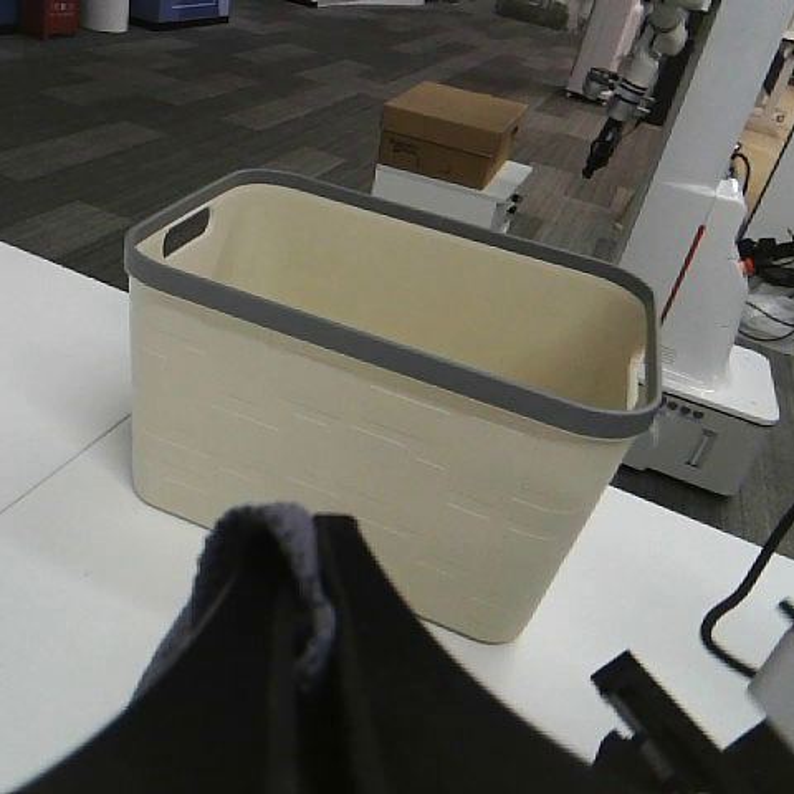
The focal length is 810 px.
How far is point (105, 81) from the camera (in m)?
4.240
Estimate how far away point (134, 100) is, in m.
4.068
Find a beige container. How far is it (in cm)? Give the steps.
Location: (346, 351)
Endpoints: (132, 282), (607, 479)
Apparent span = sqrt((607 - 132)**2 + (479 - 282)**2) = 514 px
Actual span ~ 32.1 cm
Depth = focal length * actual span / apparent span = 810 * 32.1 / 514 = 50.6 cm
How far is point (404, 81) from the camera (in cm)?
525.5
